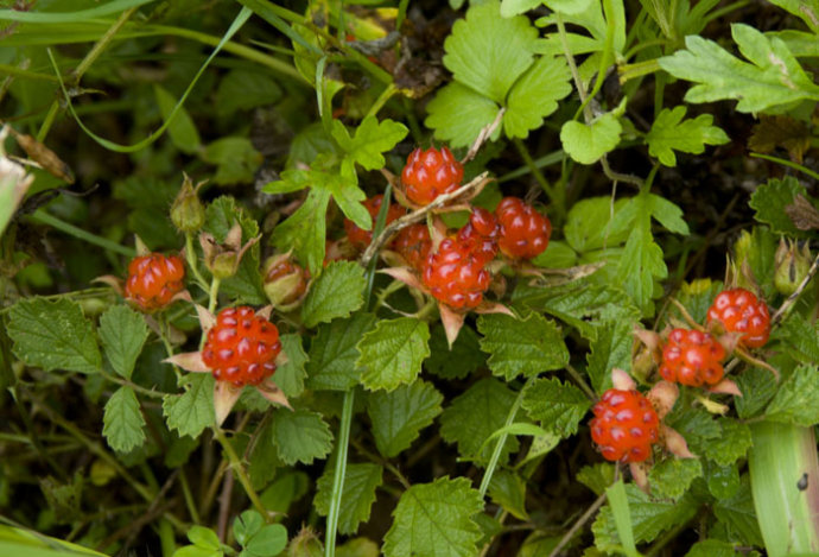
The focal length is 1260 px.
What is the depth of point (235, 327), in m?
0.234
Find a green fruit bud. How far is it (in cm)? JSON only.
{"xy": [188, 208], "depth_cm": 25.4}
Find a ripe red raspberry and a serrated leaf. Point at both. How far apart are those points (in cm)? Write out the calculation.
Ripe red raspberry: at (241, 347), depth ~ 23.2 cm
Serrated leaf: at (642, 518), depth ~ 24.5 cm
Difference across the image ~ 8.4 cm
Depth difference = 24.5 - 23.2 = 1.3 cm
Distance = sqrt(difference across the image**2 + depth difference**2) = sqrt(8.4**2 + 1.3**2) = 8.5 cm
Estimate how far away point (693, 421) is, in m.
0.239
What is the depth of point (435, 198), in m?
0.246
